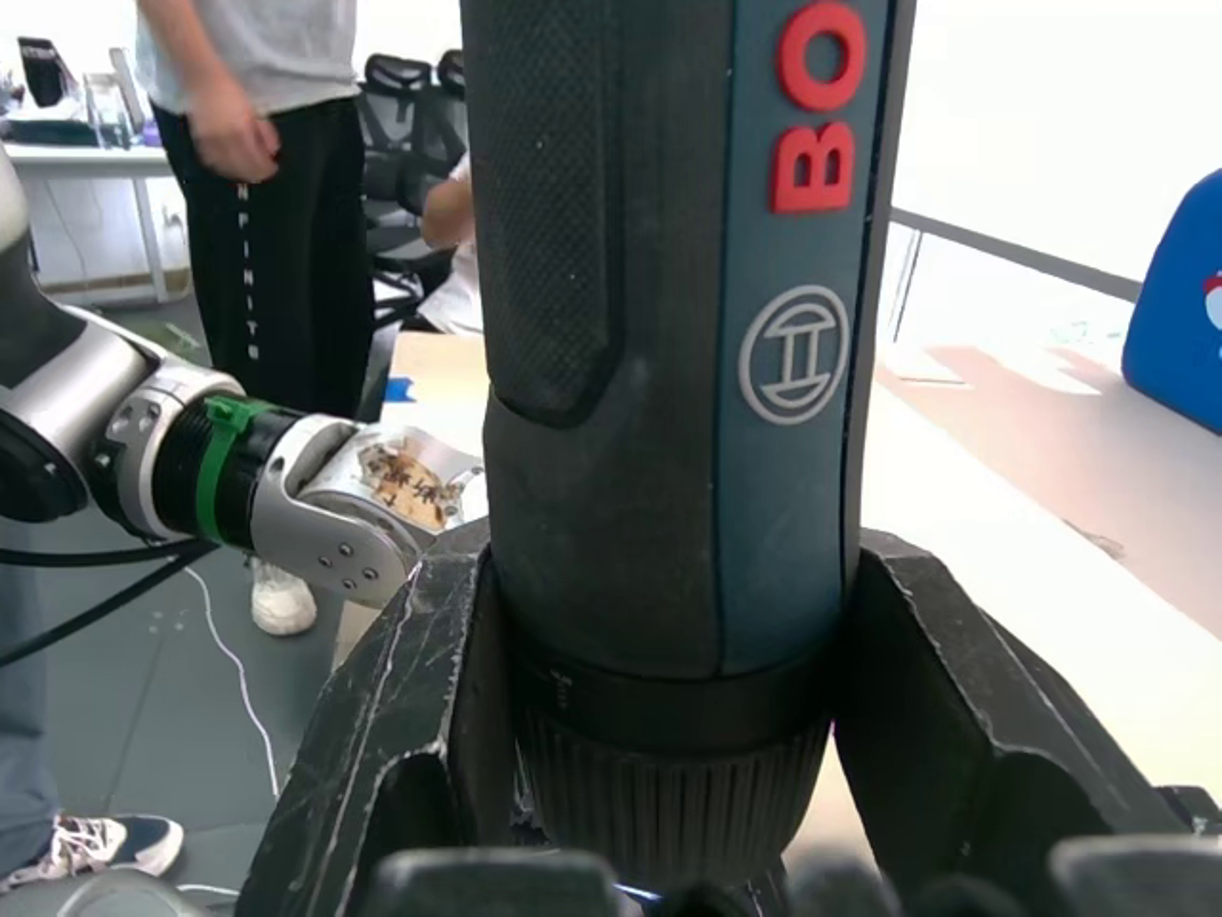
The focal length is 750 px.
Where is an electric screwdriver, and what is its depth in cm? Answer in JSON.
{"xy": [684, 157], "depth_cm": 5.5}
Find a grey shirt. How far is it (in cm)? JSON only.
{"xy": [281, 71], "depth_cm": 94.0}
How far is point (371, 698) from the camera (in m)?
0.061
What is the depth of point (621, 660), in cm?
7.0
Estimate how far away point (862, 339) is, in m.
0.063
